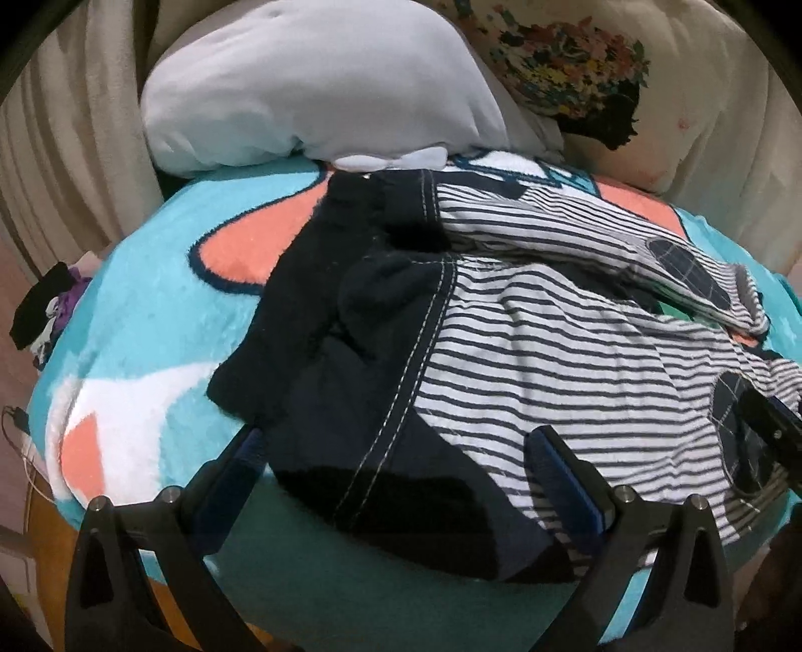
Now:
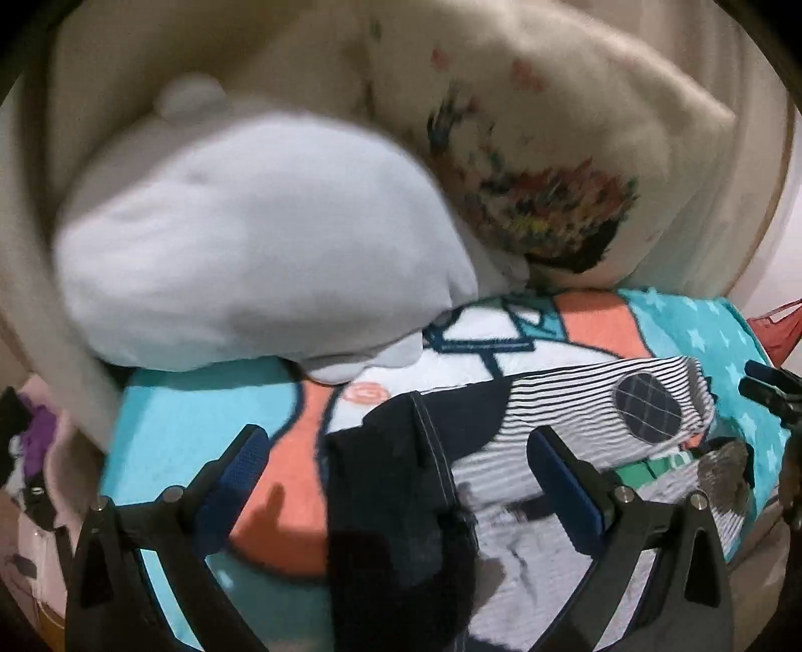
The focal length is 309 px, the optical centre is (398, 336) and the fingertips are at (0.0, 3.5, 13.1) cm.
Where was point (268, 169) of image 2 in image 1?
[326, 6]
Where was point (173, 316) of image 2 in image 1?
[234, 92]
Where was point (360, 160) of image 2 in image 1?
[398, 7]
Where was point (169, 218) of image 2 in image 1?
[246, 34]
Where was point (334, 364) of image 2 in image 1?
[359, 154]
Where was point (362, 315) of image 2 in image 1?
[387, 96]
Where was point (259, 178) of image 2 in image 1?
[319, 10]
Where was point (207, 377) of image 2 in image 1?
[248, 171]
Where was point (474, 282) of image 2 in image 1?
[500, 118]
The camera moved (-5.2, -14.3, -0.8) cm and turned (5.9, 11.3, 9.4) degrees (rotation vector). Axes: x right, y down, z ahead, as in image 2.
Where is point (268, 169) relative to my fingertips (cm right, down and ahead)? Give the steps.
In image 1: (326, 6)
Lens distortion: too large to triangulate
Depth by eye ≈ 14.8 cm
Right of the camera ≈ -7.5 cm
Down from the camera ≈ -9.6 cm
Offset = (right, down, depth) − fingertips = (-7.5, -9.6, 14.8) − (0.0, 3.5, 13.1) = (-7.5, -13.1, 1.7) cm
Between the fingers? no
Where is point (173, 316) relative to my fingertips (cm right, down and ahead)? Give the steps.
In image 1: (234, 92)
Lens distortion: too large to triangulate
Depth by eye ≈ 15.8 cm
Right of the camera ≈ -14.3 cm
Down from the camera ≈ -1.3 cm
Offset = (right, down, depth) − fingertips = (-14.3, -1.3, 15.8) − (0.0, 3.5, 13.1) = (-14.3, -4.8, 2.7) cm
Between the fingers? no
